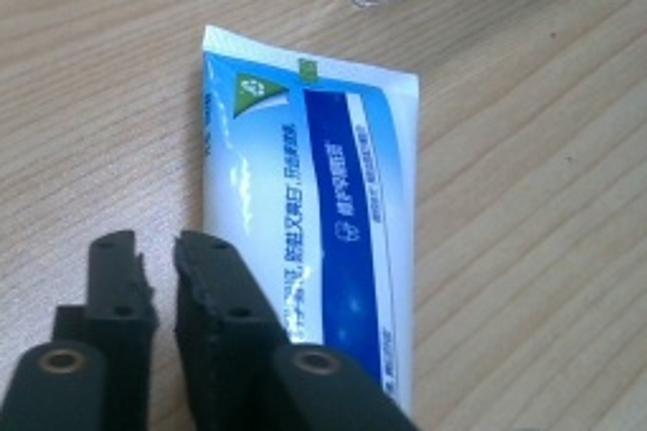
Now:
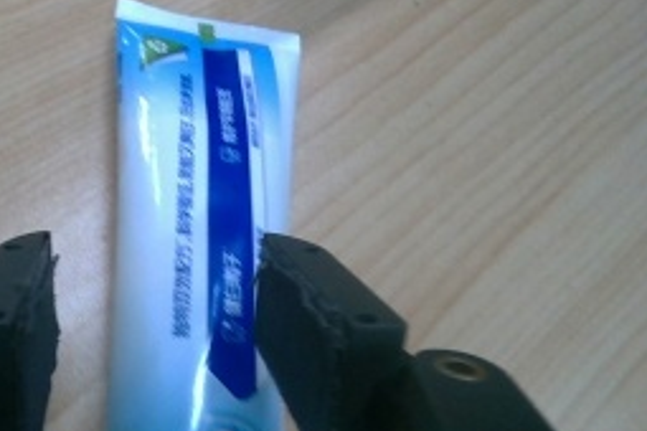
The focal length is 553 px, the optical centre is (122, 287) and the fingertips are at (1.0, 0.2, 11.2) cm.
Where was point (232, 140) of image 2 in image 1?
[347, 211]
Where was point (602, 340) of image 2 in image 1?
out of view
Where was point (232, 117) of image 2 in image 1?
[346, 182]
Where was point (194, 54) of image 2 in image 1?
[295, 97]
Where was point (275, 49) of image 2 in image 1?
[390, 92]
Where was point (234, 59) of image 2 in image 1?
[343, 104]
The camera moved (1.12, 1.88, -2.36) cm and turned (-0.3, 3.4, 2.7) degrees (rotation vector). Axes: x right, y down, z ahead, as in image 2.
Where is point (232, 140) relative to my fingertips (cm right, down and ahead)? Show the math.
Same point in image 1: (347, 211)
Lens distortion: small
Corrected for the turn = (347, 211) rotated by (0.3, -3.4, -2.7) degrees = (306, 200)
Disparity in x = 306 - 232 = 74 px
Pixels from centre = 306 - 122 = 184 px
Depth = (focal length · move right - pixels from centre · move ahead) / disparity = (553 · 1.12 - 184 · (-2.36)) / 74 = (619.36 - (-434.24)) / 74 = 1053.6 / 74 = 14.2 cm
Right of the camera = (x - centre x) · depth / focal length = (232 - 122) · 14.2 / 553 = 2.8 cm
Down from the camera = (y - centre y) · depth / focal length = (140 - 287) · 14.2 / 553 = -3.8 cm
Offset = (right, down, depth) - fingertips = (2.8, -3.8, 14.2) - (1.0, 0.2, 11.2) = (1.8, -4.0, 3.0) cm
Between the fingers? no
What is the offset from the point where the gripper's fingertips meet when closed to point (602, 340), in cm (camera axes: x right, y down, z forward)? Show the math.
Same point in image 1: out of view, so can't triangulate
Depth ≈ 16.2 cm
Right of the camera ≈ 14.3 cm
Down from the camera ≈ 1.6 cm
Offset = (right, down, depth) - fingertips = (14.3, 1.6, 16.2) - (1.0, 0.2, 11.2) = (13.3, 1.4, 5.0) cm
Between the fingers? no
